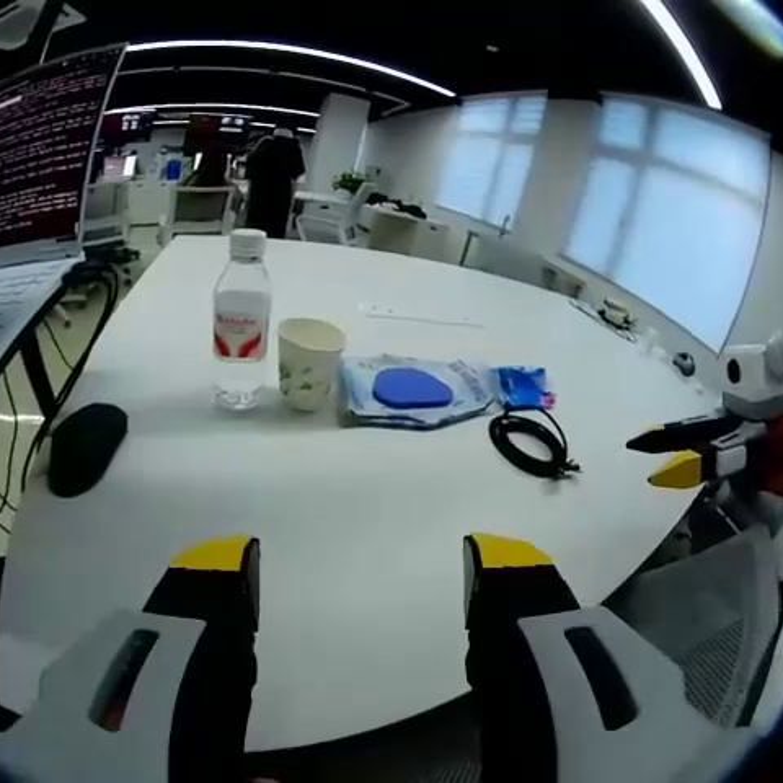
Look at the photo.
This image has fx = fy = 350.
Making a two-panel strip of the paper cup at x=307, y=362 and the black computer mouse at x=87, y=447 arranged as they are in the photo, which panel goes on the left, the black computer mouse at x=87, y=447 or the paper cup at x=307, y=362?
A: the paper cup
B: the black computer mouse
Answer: B: the black computer mouse
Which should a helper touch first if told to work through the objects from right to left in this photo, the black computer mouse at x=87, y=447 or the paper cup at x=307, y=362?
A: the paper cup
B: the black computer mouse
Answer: A: the paper cup
